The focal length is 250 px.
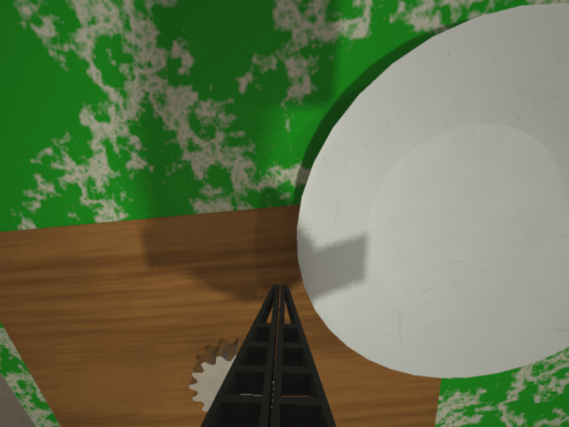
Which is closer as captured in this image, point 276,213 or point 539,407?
point 276,213

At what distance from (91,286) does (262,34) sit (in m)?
0.156

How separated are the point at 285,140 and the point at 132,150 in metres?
0.072

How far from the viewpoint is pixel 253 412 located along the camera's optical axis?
0.066 metres

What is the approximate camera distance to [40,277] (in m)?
0.137

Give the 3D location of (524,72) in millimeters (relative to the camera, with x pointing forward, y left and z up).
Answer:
(91, -89, 52)

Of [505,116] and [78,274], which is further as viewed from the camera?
[78,274]

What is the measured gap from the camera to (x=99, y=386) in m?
0.163

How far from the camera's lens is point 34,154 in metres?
0.116

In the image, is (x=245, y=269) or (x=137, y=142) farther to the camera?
(x=245, y=269)

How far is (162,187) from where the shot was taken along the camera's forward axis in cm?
12.0

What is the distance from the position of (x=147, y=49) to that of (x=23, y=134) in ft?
0.235

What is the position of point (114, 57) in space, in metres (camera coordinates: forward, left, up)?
(0.103, 0.071, 0.065)

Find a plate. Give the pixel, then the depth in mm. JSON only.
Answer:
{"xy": [450, 203], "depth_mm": 117}

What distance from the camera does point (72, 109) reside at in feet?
0.359

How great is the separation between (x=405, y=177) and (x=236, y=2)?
0.332ft

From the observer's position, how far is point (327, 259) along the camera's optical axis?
4.49 inches

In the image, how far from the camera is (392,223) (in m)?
0.120
